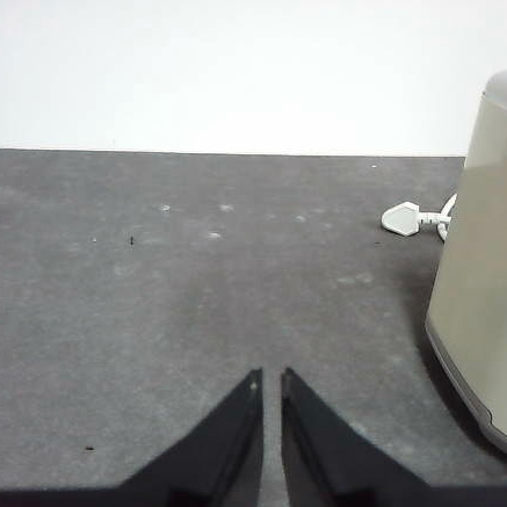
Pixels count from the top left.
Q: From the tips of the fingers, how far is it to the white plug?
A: 44.1 centimeters
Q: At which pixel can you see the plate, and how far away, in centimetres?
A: Not visible
